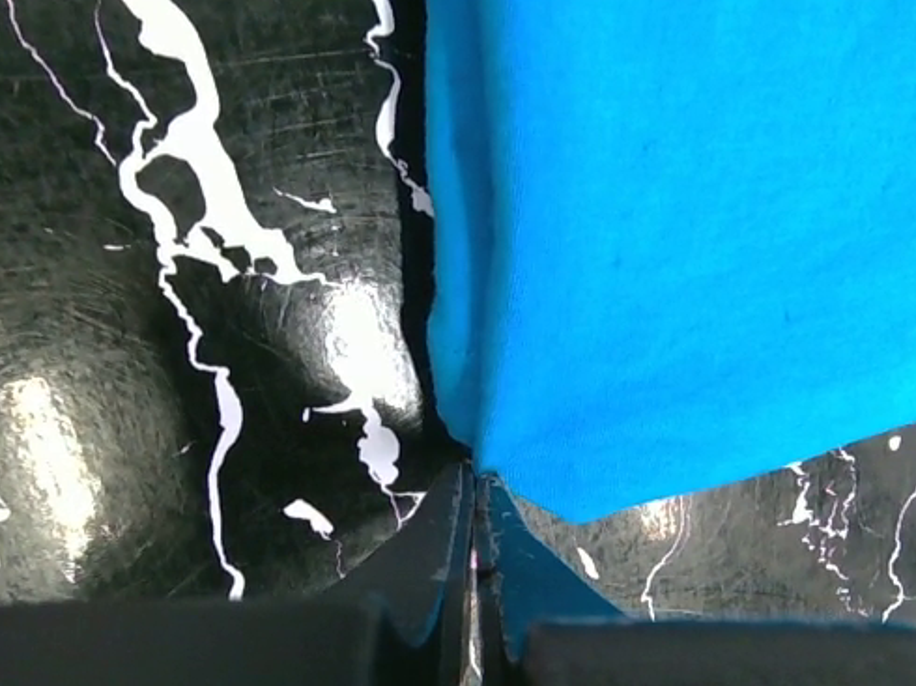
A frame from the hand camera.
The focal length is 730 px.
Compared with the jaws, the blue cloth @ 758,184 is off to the right.
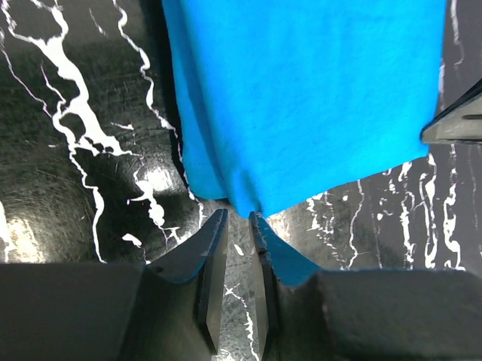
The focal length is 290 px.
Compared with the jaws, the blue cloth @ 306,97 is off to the right.
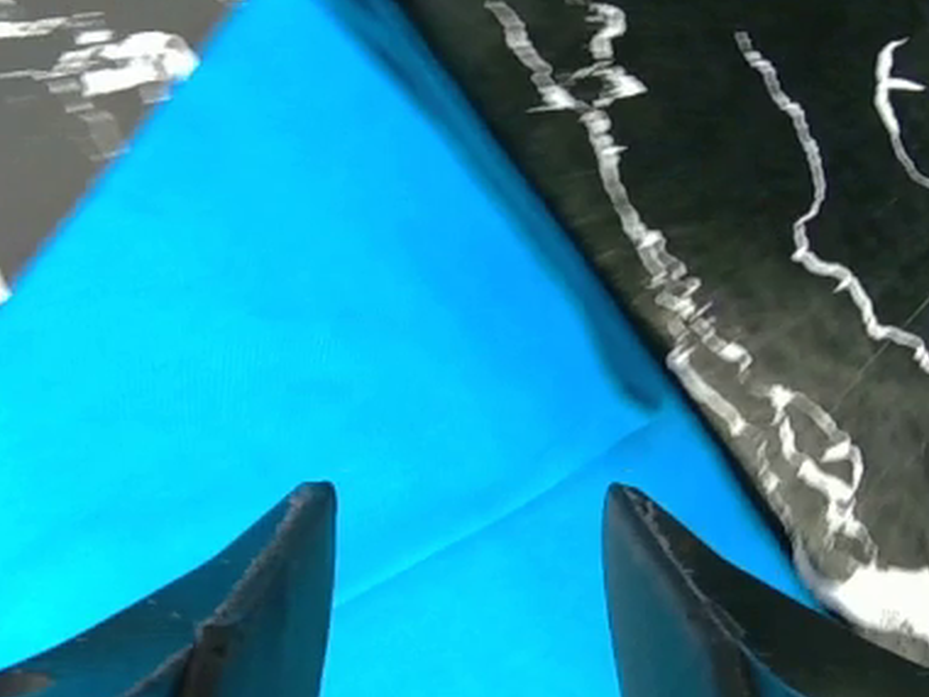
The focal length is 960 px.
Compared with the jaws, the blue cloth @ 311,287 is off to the left.
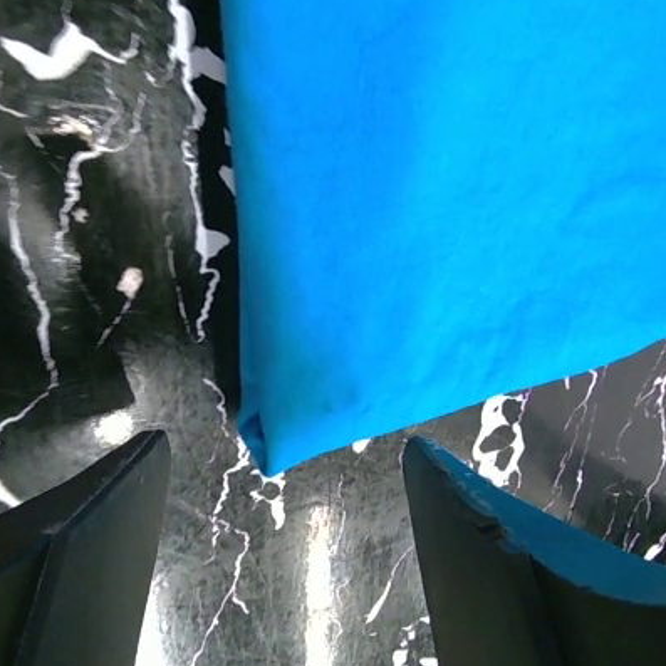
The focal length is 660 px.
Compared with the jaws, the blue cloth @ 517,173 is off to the right.
